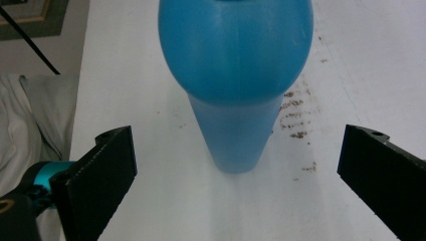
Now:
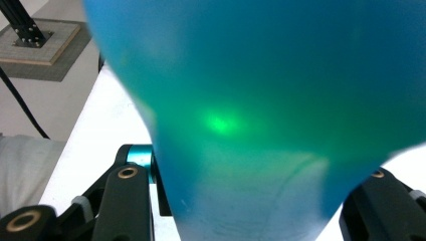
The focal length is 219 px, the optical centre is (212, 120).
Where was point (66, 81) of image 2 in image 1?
[64, 34]
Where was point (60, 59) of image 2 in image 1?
[51, 12]
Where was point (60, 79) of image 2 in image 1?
[58, 33]
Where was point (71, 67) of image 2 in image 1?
[65, 18]
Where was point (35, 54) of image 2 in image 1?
[24, 10]
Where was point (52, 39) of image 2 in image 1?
out of view
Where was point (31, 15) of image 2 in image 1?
out of view
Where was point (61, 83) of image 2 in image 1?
[61, 37]
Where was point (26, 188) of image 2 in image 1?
[63, 115]
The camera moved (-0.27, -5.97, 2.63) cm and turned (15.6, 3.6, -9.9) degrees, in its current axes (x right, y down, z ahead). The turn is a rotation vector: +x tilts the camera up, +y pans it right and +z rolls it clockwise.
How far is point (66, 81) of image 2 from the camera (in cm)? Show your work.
In image 1: (64, 34)
Lens distortion: small
Without the rotation = (64, 34) rotated by (-15.6, -3.6, 9.9) degrees = (68, 72)
Disparity in y = 72 − 81 = -9 px, too small to triangulate
Depth ≈ 109.1 cm
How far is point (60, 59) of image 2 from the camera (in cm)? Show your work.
In image 1: (51, 12)
Lens distortion: small
Without the rotation = (51, 12) rotated by (-15.6, -3.6, 9.9) degrees = (63, 51)
Disparity in y = 51 − 59 = -8 px, too small to triangulate
Depth ≈ 118.2 cm
